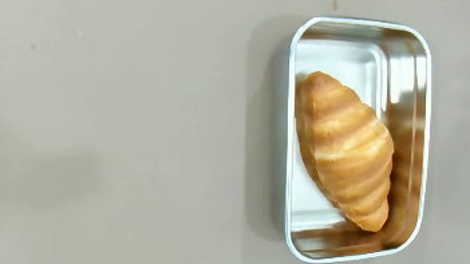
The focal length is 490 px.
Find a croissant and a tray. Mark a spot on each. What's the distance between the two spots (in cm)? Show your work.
Croissant: pixel (344, 144), depth ≈ 36.4 cm
Tray: pixel (380, 58), depth ≈ 40.3 cm
Offset in the image plane ≈ 9.6 cm
Depth offset = 40.3 − 36.4 = 3.9 cm
Total distance = √(offset in the image plane² + depth offset²) = √(9.6² + 3.9²) = 10.4 cm
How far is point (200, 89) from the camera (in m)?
0.380
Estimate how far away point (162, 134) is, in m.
0.381
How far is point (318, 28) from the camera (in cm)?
37.8
